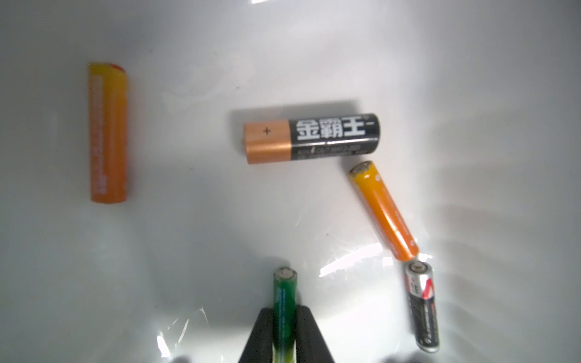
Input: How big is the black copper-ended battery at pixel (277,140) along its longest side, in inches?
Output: 1.8 inches.
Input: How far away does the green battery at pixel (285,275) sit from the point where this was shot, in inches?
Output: 3.3 inches.
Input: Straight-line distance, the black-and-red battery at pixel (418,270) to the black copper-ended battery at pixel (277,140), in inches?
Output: 3.2 inches.
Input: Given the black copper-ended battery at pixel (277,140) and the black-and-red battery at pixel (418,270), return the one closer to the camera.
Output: The black copper-ended battery.
